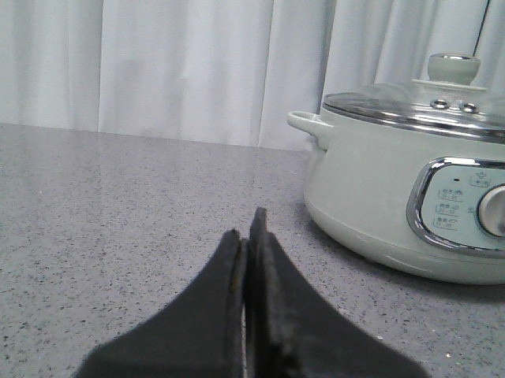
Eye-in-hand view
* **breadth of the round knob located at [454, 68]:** 1 in
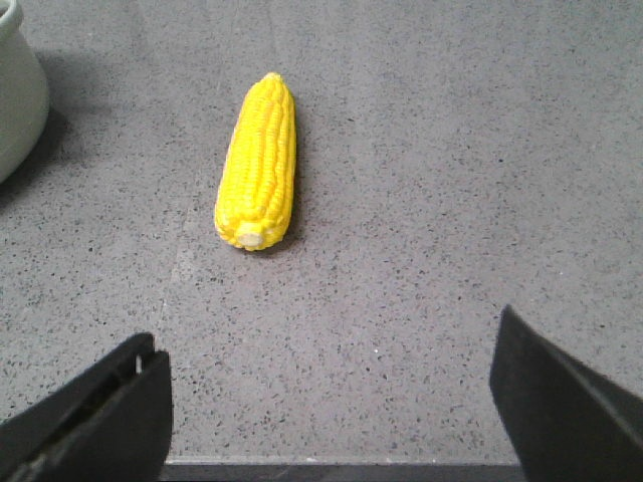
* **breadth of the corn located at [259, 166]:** 2 in
